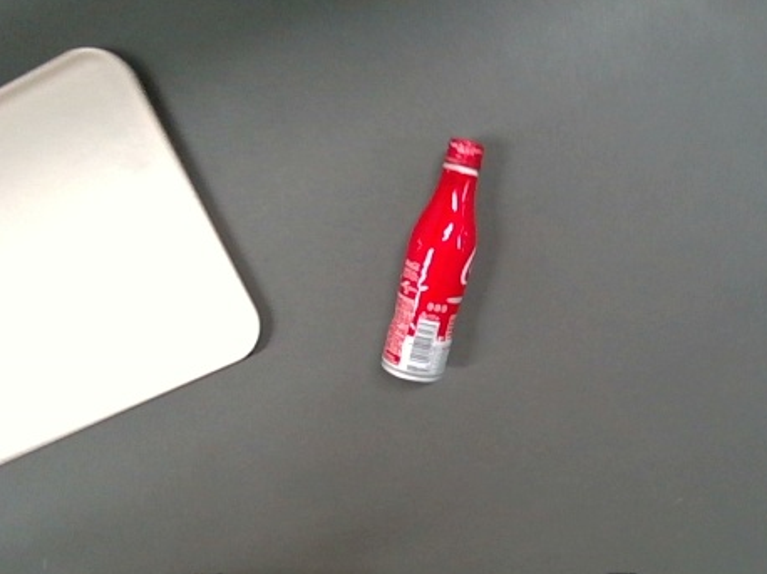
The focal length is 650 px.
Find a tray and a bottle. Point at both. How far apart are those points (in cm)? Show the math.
Tray: at (59, 265), depth ≈ 54.2 cm
Bottle: at (434, 283), depth ≈ 48.8 cm
Difference across the image ≈ 32.0 cm
Depth difference = 54.2 - 48.8 = 5.4 cm
Straight-line distance = √(difference across the image² + depth difference²) = √(32.0² + 5.4²) = 32.5 cm
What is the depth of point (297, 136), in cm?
51.1
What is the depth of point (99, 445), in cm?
59.1
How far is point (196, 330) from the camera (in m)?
0.56
